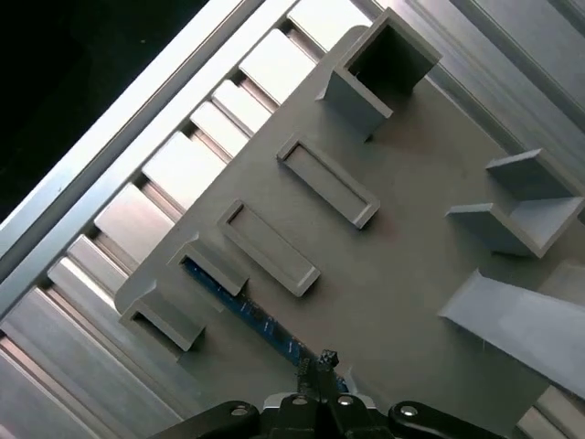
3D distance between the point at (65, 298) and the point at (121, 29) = 105.1 centimeters
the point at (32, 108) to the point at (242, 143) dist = 109.6 centimeters
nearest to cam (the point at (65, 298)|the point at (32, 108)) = The point at (65, 298)
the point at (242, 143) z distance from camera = 20.2 centimeters
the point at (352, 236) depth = 19.8 centimeters
